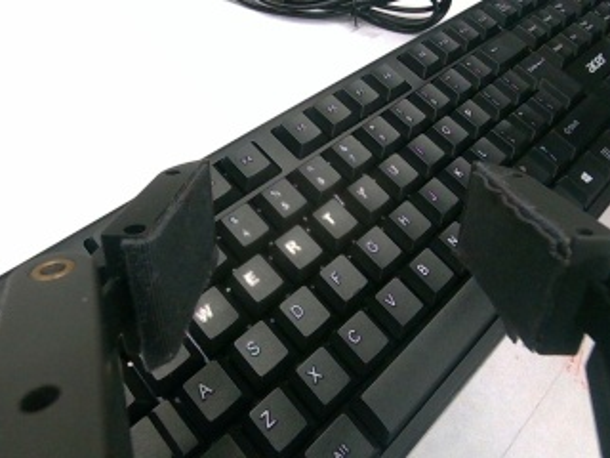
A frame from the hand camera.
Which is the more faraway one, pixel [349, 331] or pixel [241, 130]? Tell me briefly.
It would be pixel [241, 130].
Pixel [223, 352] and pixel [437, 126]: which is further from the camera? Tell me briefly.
Probably pixel [437, 126].
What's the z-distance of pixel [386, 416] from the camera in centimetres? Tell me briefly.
Approximately 12.8 cm.
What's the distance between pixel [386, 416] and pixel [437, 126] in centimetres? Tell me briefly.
Best guess: 12.6 cm.
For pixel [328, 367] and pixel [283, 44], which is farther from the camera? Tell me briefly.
Pixel [283, 44] lies farther out.
